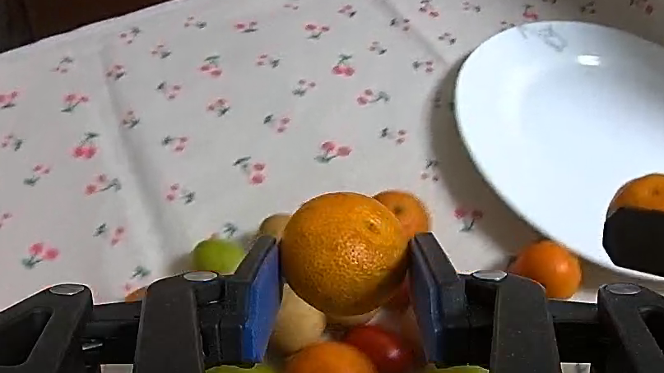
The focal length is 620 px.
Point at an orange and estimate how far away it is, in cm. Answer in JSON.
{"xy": [344, 254], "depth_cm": 13.8}
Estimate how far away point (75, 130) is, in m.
0.308
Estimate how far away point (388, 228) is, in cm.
14.4
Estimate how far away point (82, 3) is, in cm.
42.2
